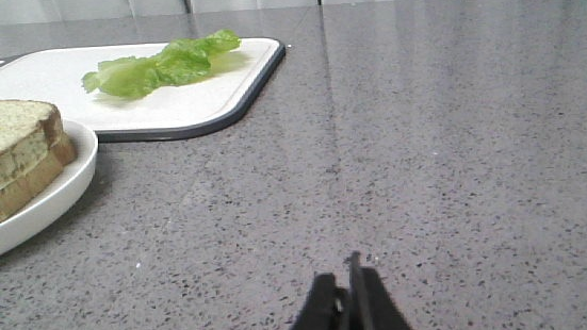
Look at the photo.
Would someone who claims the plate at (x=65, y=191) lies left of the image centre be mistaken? no
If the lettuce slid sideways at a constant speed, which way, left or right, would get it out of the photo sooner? left
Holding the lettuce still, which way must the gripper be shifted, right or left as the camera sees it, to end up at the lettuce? left
